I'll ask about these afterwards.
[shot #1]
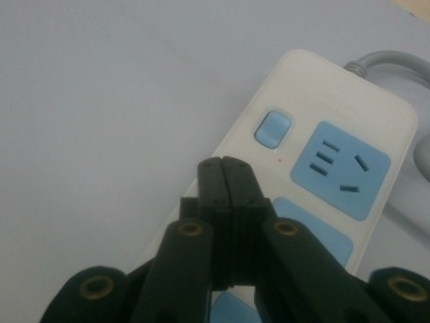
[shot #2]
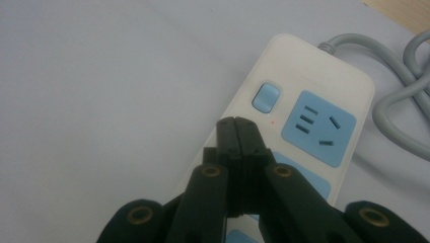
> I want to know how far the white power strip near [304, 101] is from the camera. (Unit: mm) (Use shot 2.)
Approx. 125 mm.
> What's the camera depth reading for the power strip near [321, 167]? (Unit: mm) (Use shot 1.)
Approx. 123 mm.
